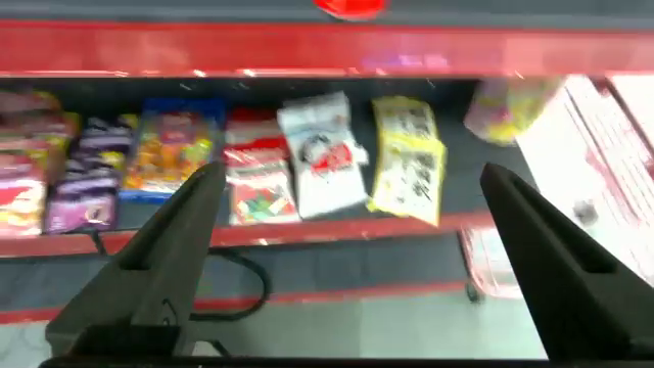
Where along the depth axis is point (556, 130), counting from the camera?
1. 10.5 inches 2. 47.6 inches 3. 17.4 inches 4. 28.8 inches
4.

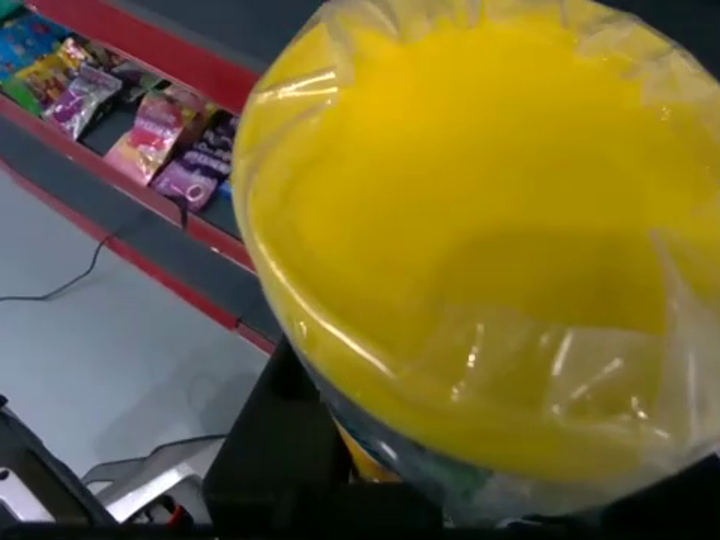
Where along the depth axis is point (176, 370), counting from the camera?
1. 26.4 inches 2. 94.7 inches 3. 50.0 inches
3.

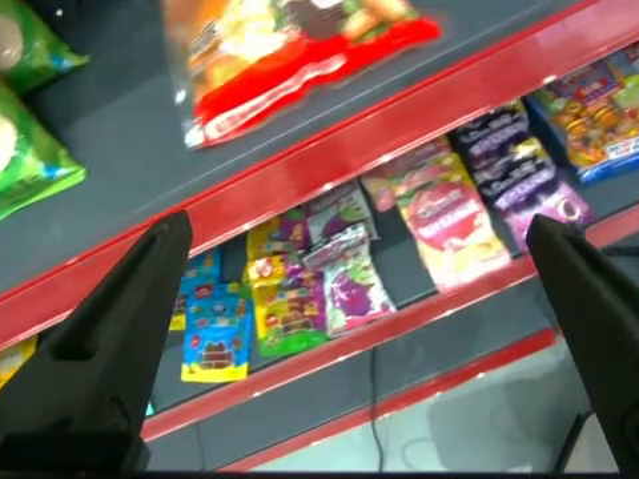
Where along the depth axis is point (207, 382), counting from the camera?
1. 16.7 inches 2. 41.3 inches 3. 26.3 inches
3.

